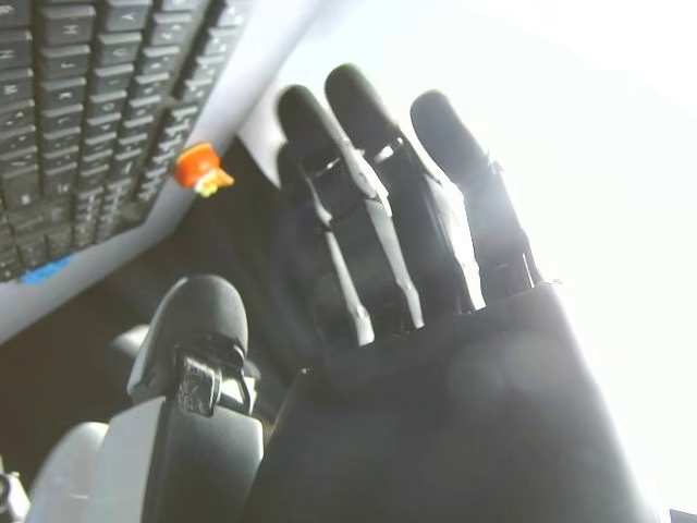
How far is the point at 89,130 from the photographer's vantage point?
0.611 ft

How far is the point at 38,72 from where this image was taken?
132 mm

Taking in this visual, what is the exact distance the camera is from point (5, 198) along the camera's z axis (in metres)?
0.200

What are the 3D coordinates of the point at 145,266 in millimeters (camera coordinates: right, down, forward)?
(-511, -27, 804)

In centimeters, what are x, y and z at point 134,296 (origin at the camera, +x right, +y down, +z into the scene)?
(-52.9, 4.1, 79.5)

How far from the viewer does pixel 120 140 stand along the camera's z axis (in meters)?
0.214

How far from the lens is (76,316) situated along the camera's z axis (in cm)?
73.7

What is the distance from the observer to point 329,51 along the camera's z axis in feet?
1.268

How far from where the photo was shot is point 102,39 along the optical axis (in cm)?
13.5

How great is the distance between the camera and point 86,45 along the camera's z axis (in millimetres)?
134

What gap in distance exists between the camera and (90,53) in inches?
5.49

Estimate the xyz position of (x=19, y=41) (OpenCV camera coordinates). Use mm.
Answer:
(-119, -79, 115)
